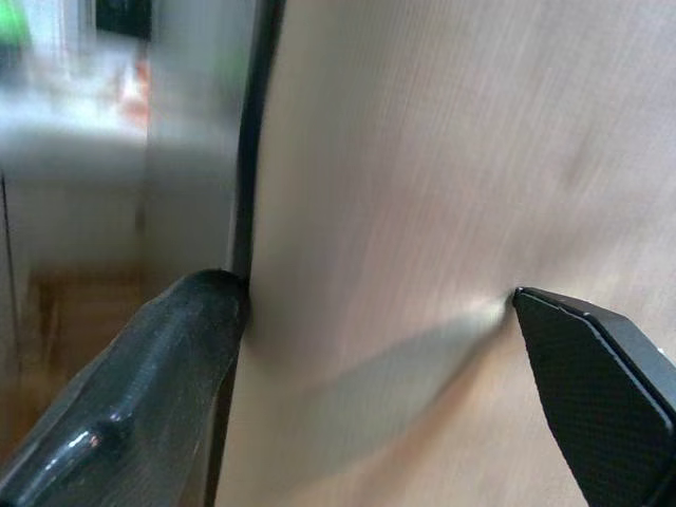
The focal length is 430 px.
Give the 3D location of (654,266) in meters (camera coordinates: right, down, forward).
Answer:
(0.078, 0.003, 0.106)

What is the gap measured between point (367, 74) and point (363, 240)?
0.027 m

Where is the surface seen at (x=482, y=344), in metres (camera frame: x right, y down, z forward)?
(0.033, 0.021, 0.100)

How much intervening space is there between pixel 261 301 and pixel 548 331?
0.189ft

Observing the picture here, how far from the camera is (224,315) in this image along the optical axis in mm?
84

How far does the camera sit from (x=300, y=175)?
7.5 cm

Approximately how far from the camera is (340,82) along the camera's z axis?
0.067 m

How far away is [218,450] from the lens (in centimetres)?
11.2

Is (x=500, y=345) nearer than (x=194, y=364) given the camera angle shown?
No

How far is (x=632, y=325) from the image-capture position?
74 millimetres

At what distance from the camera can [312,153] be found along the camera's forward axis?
0.239 ft

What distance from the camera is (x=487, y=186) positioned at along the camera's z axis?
79 millimetres

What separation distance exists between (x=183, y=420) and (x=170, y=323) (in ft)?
0.052

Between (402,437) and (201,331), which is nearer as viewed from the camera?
(201,331)

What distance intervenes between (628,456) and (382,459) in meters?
0.058

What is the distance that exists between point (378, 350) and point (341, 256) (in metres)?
0.024

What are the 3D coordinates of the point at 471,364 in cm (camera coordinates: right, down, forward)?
(3.1, 2.6, 10.2)

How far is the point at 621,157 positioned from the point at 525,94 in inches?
1.14

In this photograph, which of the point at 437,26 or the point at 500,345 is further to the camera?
the point at 500,345

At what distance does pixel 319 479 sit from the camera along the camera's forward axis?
106 mm

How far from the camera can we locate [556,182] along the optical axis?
0.084 m
